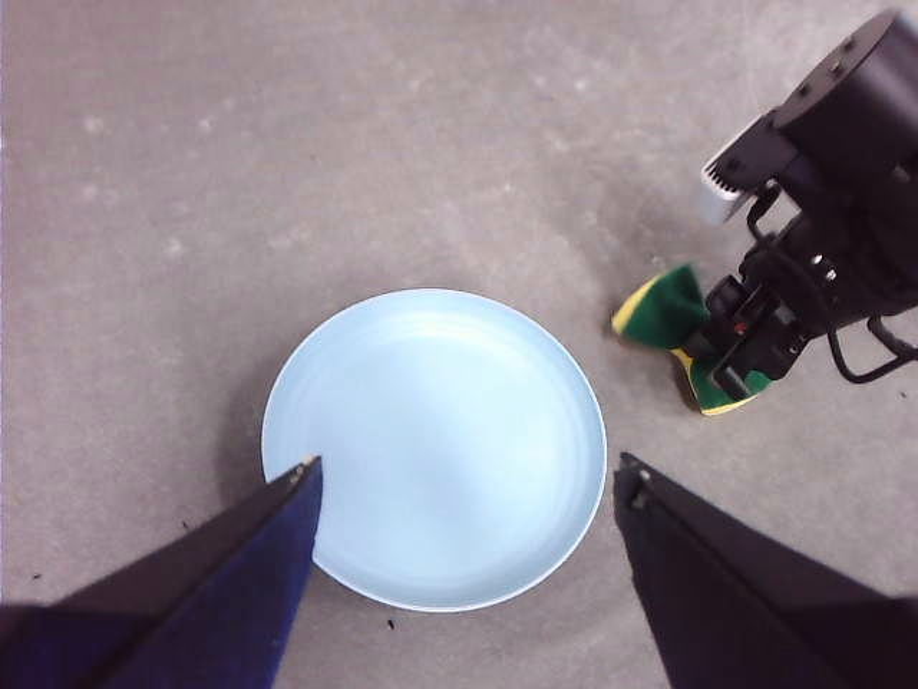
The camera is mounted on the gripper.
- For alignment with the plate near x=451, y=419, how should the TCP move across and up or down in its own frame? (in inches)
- The in-plane displacement from the gripper axis to the plate near x=451, y=419 amounts to 0.5 in left and 4.6 in down.
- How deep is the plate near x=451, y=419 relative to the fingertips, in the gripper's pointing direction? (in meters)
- Something like 0.254 m.
